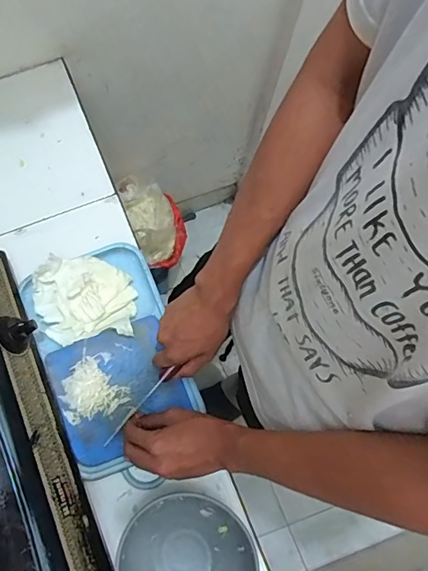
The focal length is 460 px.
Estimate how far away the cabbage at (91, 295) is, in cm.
66.0
